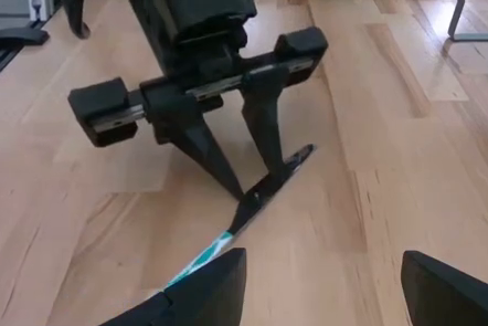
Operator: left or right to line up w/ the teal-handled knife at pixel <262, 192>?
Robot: left
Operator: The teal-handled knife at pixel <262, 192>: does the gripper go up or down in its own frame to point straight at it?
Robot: down
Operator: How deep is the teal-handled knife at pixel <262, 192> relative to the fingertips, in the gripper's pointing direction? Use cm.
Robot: roughly 15.0 centimetres
